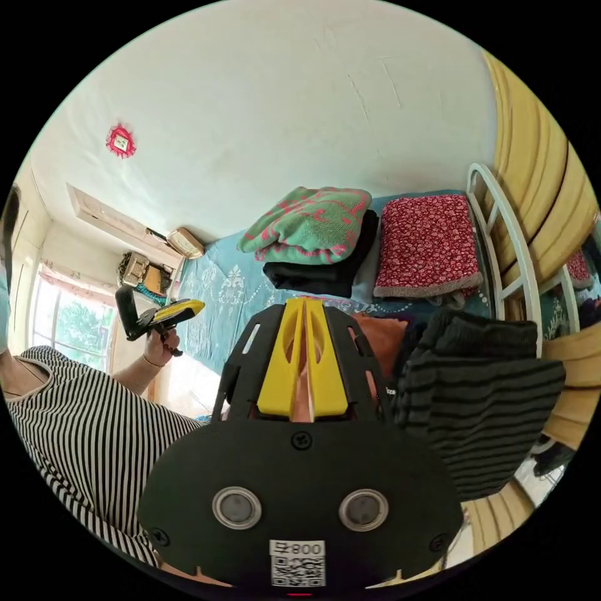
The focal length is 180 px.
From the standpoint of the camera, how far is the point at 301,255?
495 millimetres

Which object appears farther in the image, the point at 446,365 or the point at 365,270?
the point at 365,270

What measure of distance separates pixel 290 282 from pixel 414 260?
1.386 ft

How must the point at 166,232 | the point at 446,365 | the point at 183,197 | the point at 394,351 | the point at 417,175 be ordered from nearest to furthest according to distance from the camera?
the point at 446,365, the point at 394,351, the point at 417,175, the point at 183,197, the point at 166,232

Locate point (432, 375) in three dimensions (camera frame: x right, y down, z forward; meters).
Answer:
(0.177, 0.095, 0.184)

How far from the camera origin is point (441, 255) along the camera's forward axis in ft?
1.410

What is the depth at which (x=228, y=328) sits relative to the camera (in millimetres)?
1155

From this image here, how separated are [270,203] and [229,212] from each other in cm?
38.6

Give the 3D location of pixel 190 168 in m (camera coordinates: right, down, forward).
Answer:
(-0.681, -0.843, 0.758)

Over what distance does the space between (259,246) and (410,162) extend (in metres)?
0.769

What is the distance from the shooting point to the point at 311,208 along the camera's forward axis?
429 mm

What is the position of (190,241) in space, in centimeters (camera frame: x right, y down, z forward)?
(-115.0, -66.3, 156.6)

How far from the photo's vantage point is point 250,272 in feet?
3.915

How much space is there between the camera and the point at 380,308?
575mm

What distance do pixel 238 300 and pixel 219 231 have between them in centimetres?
81.7

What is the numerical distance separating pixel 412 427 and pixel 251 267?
1223mm

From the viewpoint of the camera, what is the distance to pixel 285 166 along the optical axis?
73.9 centimetres

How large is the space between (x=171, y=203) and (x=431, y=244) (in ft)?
5.854

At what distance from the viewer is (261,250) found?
0.561 meters

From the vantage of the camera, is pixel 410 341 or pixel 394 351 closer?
pixel 410 341

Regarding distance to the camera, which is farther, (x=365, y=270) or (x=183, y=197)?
(x=183, y=197)

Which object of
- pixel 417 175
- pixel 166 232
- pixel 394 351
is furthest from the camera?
pixel 166 232

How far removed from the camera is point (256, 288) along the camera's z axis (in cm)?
110.5
